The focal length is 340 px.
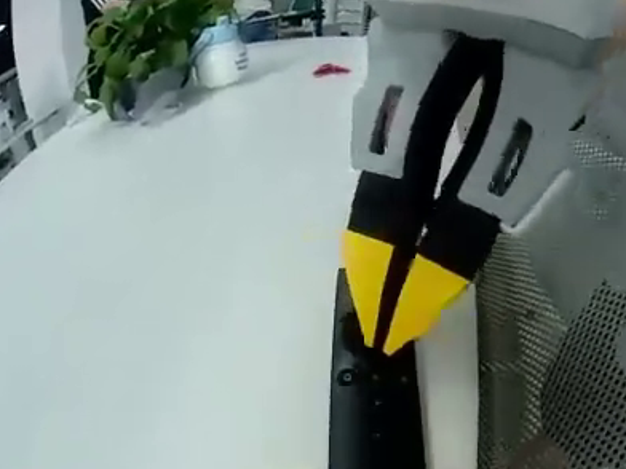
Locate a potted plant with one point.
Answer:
[149,37]

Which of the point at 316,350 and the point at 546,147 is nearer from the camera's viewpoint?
the point at 546,147

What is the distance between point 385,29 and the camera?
109mm

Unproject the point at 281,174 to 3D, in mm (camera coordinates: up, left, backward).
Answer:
(55, 29, -306)

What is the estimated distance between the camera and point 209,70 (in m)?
0.611

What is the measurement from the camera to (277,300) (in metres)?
0.190

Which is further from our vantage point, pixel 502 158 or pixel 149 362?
pixel 149 362

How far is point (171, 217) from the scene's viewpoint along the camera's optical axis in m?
0.276

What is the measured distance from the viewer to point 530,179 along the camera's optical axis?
3.44 inches

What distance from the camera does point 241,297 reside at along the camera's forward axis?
0.195 meters

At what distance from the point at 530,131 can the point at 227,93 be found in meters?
0.614

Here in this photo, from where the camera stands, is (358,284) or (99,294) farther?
(99,294)

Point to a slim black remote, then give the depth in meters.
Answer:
[374, 444], 0.103 meters

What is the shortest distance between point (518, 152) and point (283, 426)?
144 millimetres

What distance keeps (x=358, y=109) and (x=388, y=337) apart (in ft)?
0.303

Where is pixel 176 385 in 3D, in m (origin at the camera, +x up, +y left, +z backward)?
(-0.073, 0.075, -0.154)

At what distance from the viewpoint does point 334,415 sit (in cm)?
12.0

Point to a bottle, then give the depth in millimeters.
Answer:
(221, 56), 600 millimeters

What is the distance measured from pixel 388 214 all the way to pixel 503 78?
0.208ft

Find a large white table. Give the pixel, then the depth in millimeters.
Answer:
[125, 316], 195 millimeters

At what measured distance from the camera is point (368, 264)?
0.126 meters
